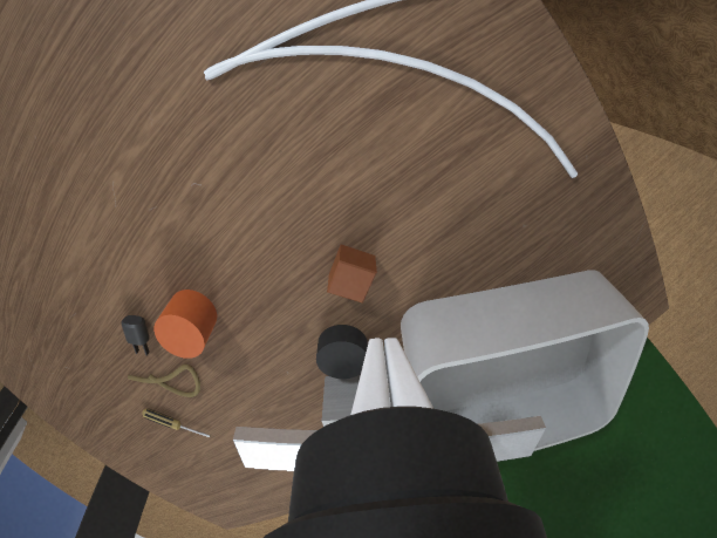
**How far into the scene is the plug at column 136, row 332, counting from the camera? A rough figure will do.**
around 307 millimetres

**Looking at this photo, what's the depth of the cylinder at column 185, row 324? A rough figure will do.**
around 276 millimetres

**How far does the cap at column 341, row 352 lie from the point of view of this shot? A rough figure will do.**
around 309 millimetres

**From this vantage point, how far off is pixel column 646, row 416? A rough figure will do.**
around 431 millimetres

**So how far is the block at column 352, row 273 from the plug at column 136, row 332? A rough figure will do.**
around 219 millimetres

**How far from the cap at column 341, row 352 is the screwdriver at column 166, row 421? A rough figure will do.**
around 261 millimetres

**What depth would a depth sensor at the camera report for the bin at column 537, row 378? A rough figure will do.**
around 363 millimetres

